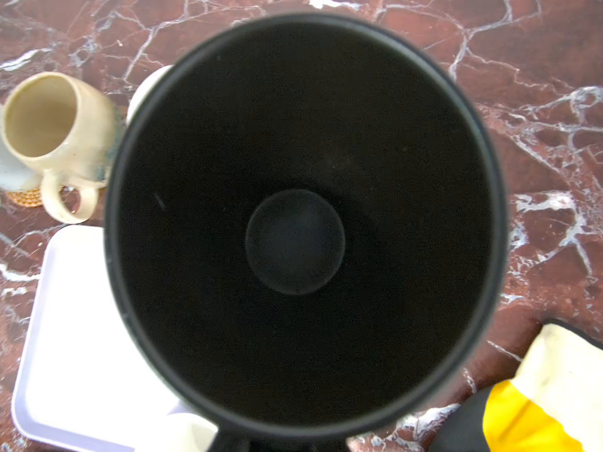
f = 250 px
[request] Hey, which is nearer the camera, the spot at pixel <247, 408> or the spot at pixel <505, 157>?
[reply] spot at pixel <247, 408>
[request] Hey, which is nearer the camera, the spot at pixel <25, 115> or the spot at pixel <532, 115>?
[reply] spot at pixel <25, 115>
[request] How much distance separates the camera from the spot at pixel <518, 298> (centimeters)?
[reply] 26.7
